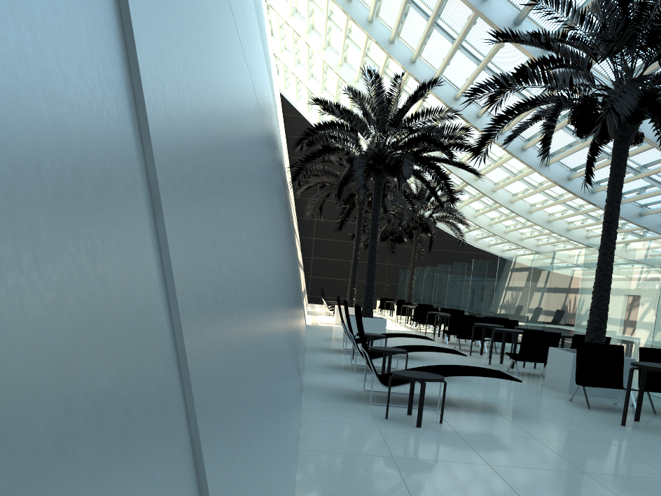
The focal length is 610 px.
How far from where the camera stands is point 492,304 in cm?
1982

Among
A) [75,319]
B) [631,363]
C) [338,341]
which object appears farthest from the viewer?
[338,341]

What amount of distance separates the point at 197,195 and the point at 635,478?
4.74 metres

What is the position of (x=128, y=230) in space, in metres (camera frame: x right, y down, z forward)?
(-0.36, -0.03, 1.10)

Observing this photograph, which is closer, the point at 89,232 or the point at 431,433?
the point at 89,232

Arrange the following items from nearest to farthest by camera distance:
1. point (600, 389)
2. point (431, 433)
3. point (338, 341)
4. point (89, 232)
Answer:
point (89, 232), point (431, 433), point (600, 389), point (338, 341)

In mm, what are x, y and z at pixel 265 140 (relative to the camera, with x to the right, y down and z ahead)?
(-752, -1216, 7418)

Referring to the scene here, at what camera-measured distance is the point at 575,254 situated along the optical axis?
14.1 m

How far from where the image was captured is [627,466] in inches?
207

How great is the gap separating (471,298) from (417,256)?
19.7 metres

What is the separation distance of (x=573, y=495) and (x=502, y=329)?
853 cm

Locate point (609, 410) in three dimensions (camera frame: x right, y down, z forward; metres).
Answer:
(3.86, 2.22, 8.21)

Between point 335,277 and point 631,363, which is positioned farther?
point 335,277

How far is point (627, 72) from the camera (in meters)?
8.96

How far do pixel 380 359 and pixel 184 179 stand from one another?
34.8 feet

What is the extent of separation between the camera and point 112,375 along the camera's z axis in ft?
2.88

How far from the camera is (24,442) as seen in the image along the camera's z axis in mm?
586

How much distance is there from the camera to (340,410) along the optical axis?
6622mm

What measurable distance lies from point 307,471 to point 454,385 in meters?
5.42

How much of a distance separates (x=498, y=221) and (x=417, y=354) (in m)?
20.5

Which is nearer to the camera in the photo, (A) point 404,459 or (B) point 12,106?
(B) point 12,106

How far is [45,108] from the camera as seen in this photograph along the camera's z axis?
2.72ft

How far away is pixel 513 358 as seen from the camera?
1158 centimetres
